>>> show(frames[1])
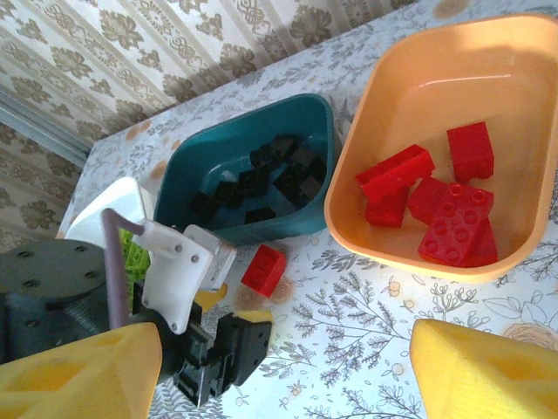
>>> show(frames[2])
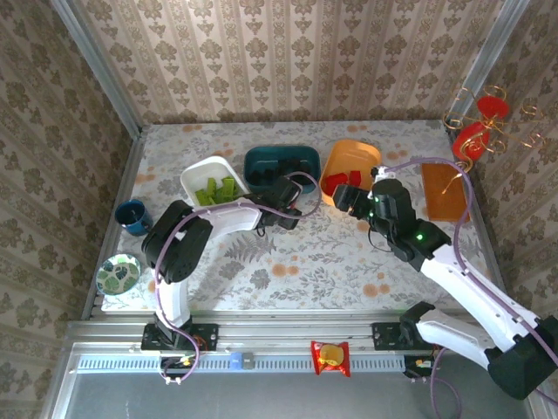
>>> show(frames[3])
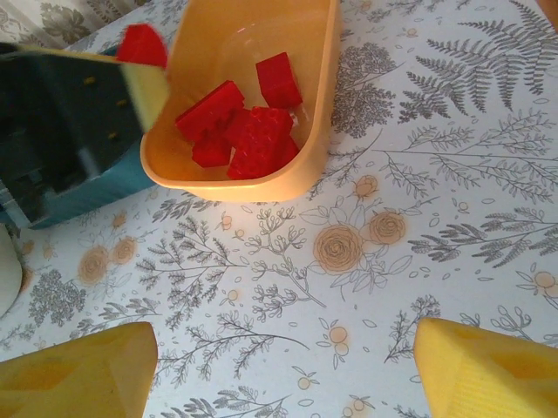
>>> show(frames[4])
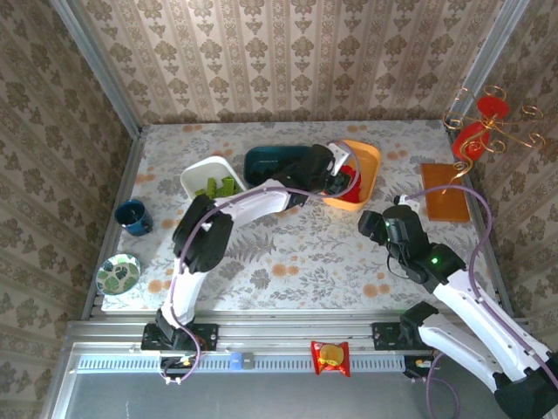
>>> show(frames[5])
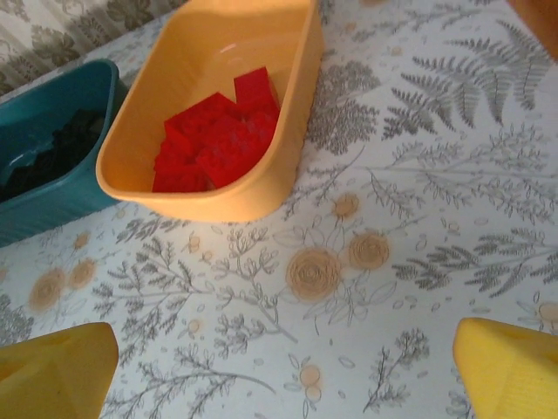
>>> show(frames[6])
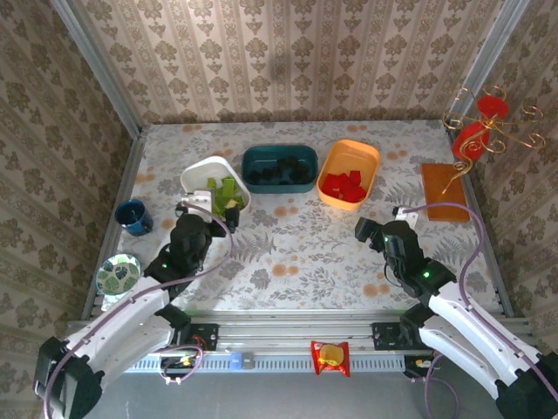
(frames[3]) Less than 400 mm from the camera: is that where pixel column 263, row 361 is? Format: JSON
{"answer": true}
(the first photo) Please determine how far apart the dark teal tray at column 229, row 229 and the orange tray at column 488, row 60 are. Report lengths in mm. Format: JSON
{"answer_mm": 312}
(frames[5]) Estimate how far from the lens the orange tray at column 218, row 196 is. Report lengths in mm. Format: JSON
{"answer_mm": 212}
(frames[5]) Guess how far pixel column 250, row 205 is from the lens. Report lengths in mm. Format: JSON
{"answer_mm": 237}
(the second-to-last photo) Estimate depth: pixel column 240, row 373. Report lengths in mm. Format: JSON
{"answer_mm": 224}
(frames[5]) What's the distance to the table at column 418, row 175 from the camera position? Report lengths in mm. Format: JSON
{"answer_mm": 246}
